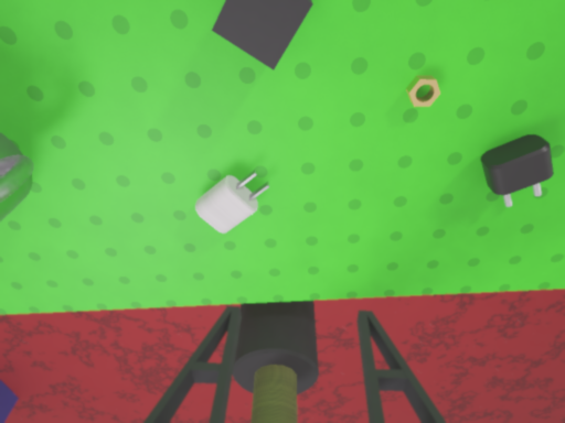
### Of the surface at <316, 368> and the nut @ <427, 97>, which has the smaller depth?
That would be the nut @ <427, 97>.

### The plug @ <228, 203> is how far from the nut @ <427, 97>? No need to be exact.
Approximately 14 cm.

### Distance from camera to the plug @ <228, 203> minus distance to the block @ <262, 26>: what is it? No need to be exact.
The plug @ <228, 203> is 8 cm farther back.

### How much distance separates the camera from the surface at <452, 336>? No need to be exact.
The camera is 146 cm from the surface at <452, 336>.

### If you measured straight from the surface at <452, 336> to the block @ <262, 26> with a ruler, what would you get? No need to be exact.
approx 156 cm

### i need the depth for the surface at <548, 26>
No need to be exact.
Depth: 21 cm.

